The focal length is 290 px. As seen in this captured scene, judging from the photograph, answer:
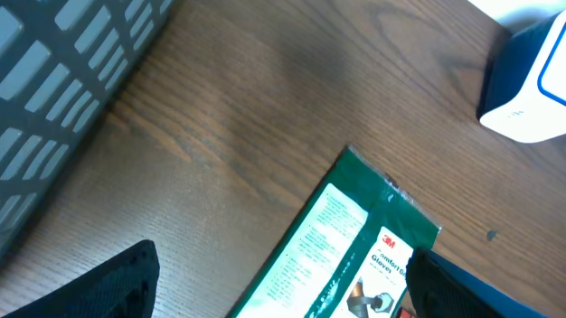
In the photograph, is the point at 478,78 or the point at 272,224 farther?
the point at 478,78

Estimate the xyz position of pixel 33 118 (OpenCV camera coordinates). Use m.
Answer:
(-0.119, -0.019, 0.139)

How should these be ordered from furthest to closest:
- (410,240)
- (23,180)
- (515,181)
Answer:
1. (515,181)
2. (410,240)
3. (23,180)

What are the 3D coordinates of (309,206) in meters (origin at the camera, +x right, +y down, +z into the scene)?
(0.025, 0.045, 0.280)

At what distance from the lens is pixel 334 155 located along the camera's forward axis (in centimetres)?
30.2

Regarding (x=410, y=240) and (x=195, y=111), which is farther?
(x=410, y=240)

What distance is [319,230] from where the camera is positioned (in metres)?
0.274

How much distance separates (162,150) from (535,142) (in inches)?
17.86

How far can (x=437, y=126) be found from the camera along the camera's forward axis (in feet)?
1.116

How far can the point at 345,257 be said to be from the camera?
0.275 m

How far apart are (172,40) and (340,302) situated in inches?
11.37

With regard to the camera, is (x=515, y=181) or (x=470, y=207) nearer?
(x=470, y=207)

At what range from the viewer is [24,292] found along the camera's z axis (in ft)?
0.734

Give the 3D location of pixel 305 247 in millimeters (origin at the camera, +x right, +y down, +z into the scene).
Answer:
(20, 80, 268)

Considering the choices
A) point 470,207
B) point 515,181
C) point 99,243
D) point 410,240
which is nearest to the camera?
point 99,243

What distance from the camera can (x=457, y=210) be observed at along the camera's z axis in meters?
0.332

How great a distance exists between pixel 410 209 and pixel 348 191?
76 mm

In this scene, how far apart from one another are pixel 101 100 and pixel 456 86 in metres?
0.375

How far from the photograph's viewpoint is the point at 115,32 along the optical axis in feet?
0.553

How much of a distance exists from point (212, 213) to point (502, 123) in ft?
1.130

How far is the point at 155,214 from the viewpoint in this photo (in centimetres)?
25.3

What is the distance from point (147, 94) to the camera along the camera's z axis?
264 millimetres

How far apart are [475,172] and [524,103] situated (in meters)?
0.089
